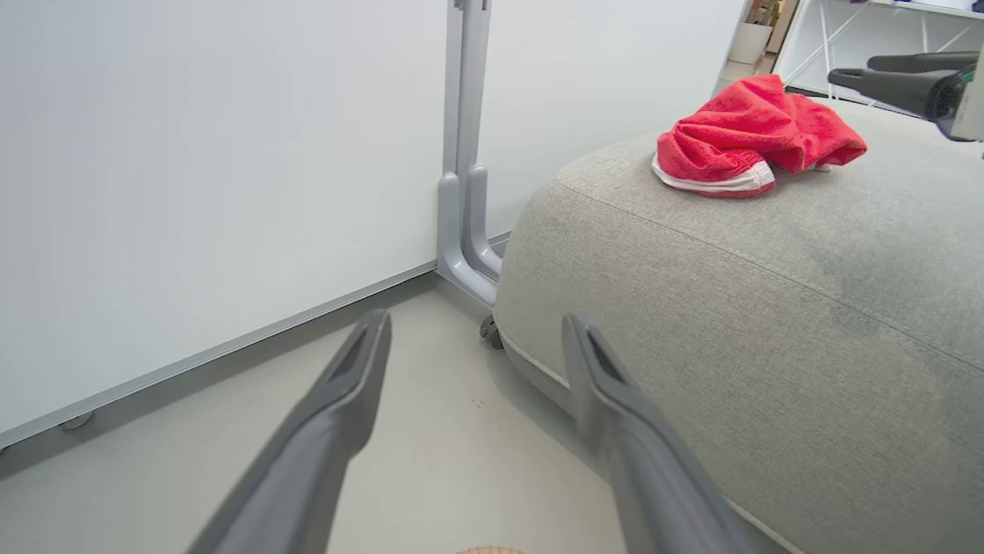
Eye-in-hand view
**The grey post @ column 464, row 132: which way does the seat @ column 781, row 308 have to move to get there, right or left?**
left

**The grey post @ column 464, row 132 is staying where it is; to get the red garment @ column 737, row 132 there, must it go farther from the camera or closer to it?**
farther

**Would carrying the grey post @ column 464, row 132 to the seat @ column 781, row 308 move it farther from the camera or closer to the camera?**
closer

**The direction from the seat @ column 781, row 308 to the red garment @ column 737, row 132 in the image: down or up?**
up

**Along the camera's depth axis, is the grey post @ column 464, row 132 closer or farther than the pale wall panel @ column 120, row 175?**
farther

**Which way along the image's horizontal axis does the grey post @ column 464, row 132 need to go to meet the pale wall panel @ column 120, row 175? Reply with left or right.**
left

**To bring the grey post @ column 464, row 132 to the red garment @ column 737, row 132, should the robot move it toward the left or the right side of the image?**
right

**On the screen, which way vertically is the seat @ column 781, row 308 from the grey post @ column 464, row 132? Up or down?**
down

